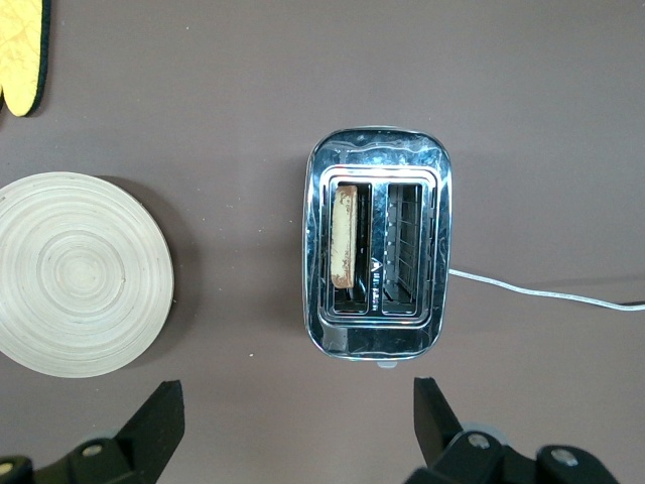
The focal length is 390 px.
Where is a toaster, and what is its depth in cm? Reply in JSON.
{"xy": [377, 219], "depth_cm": 40.2}
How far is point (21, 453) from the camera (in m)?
0.63
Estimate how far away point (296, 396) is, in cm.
61.6
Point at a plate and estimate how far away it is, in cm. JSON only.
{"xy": [86, 264], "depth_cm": 57.4}
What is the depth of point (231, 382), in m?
0.61
